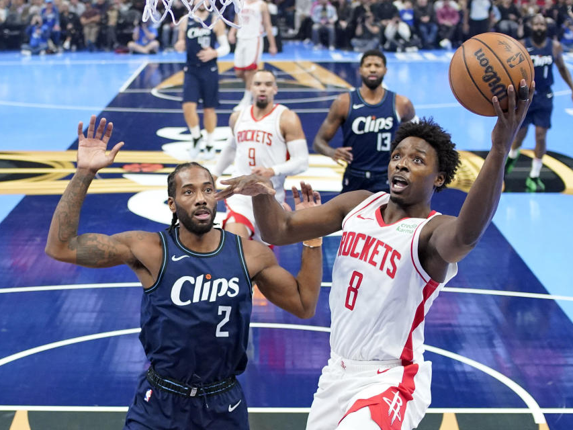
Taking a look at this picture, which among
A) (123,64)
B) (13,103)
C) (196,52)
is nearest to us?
(196,52)

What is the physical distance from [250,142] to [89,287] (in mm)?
2052

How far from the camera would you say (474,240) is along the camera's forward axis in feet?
10.9

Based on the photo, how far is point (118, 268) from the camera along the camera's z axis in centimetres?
794

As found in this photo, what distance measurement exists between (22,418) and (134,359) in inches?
40.7

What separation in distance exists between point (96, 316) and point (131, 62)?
53.1 feet

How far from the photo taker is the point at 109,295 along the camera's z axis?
7.25m

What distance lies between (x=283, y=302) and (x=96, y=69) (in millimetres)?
17626

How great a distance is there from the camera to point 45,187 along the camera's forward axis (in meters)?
10.5

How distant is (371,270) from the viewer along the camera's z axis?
385cm

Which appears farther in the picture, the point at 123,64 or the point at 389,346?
the point at 123,64

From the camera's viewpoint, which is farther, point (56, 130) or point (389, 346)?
point (56, 130)

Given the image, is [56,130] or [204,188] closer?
[204,188]

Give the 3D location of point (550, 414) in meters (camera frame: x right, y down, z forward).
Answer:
(1.78, 1.34, 5.38)

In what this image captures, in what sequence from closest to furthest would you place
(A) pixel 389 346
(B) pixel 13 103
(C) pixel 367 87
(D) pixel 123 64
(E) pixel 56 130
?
(A) pixel 389 346
(C) pixel 367 87
(E) pixel 56 130
(B) pixel 13 103
(D) pixel 123 64

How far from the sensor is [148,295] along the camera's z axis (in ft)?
12.9

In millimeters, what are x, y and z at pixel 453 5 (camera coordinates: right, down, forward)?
(4909, -6165, 23494)

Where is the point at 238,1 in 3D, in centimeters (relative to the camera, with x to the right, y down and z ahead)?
(-34, -151, 563)

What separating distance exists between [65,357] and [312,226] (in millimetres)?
2870

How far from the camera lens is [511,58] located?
3770 millimetres

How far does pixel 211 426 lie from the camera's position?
3877mm

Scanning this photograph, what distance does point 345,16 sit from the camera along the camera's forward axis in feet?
78.4

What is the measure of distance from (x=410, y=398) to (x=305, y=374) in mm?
2241
